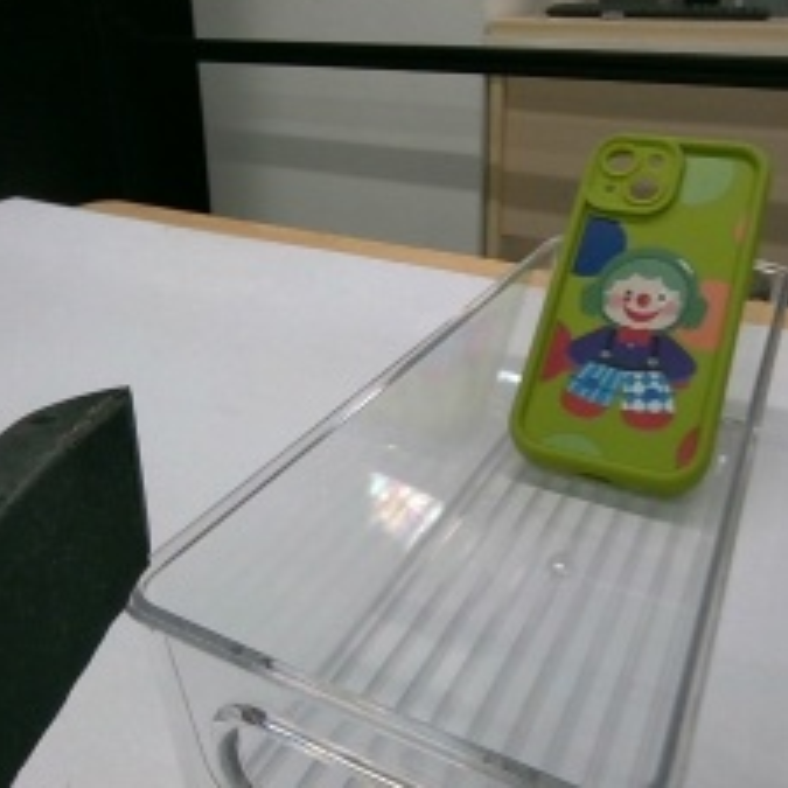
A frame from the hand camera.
Input: is the lime-green silicone phone case thinner than 200 mm across
(a) Yes
(b) No
Output: a
Input: How far back from the lens is the lime-green silicone phone case?
(a) 293 mm
(b) 176 mm
Output: a
